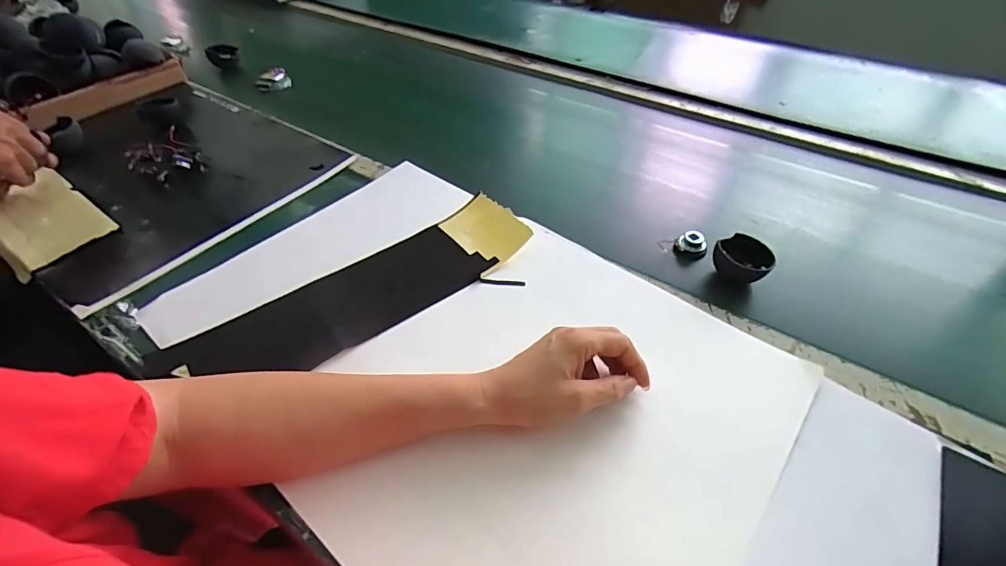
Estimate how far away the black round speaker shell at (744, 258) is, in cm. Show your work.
Edge pixels: (712, 258), (776, 258)
Real span ≈ 7.0 cm
Span in the image = 776 - 712 = 64 px
Focal length ≈ 460 px
Distance = focal length × real span / span in the image = 460 × 7.0 / 64 = 50.3 cm
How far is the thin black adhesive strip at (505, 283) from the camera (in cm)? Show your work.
Edge pixels: (479, 281), (525, 284)
Real span ≈ 5.0 cm
Span in the image = √((525 - 479)² + (284 - 281)²) = 46 px
Distance = focal length × real span / span in the image = 460 × 5.0 / 46 = 50.0 cm
